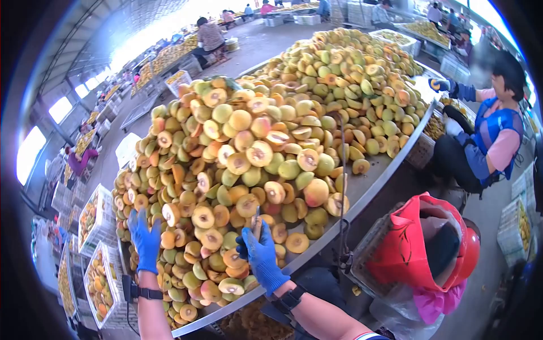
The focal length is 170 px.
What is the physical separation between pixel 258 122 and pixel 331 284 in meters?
0.454

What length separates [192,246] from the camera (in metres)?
0.439

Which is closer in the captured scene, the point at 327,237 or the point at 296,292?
the point at 296,292

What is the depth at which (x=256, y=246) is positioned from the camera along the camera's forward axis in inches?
13.13

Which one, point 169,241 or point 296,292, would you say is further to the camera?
point 169,241

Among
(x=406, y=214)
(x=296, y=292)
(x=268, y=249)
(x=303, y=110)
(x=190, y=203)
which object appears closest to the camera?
(x=296, y=292)

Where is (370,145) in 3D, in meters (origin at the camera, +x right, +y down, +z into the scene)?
(0.313, -0.099, 0.564)

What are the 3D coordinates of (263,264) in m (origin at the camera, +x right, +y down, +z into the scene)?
(-0.041, 0.184, 0.315)

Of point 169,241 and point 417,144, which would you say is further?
point 417,144

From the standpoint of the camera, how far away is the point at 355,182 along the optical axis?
550 millimetres

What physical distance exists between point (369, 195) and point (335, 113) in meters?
0.335

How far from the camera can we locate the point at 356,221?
82.8 centimetres

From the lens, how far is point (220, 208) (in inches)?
18.30

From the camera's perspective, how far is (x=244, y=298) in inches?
14.15

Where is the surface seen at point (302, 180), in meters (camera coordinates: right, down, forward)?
(0.051, 0.020, 0.467)

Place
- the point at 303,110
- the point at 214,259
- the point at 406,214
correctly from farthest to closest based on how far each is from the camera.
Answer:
1. the point at 303,110
2. the point at 214,259
3. the point at 406,214

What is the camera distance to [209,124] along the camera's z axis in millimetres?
463

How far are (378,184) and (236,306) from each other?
54.0 cm

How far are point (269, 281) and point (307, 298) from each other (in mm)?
85

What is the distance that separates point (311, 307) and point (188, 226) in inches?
17.76

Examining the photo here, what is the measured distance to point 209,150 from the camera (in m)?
0.515

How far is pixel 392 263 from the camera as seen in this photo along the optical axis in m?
0.379

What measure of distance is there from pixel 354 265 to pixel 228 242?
434 millimetres
